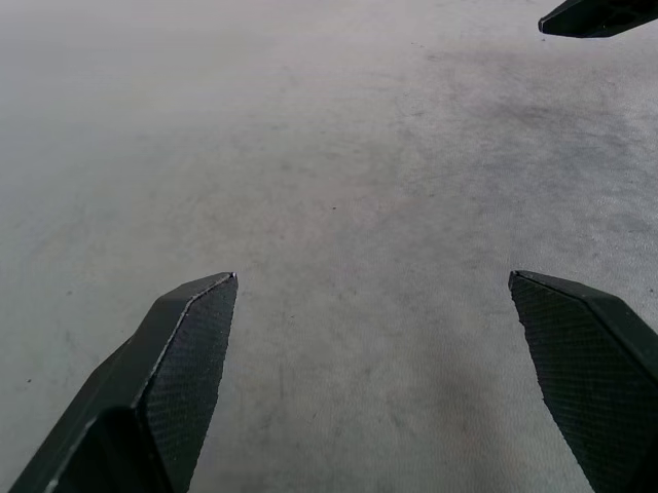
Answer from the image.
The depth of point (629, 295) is five inches.
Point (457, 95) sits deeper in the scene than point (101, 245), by three inches.
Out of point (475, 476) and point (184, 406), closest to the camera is point (184, 406).
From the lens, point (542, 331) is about four inches away.
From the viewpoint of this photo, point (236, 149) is eight inches away.
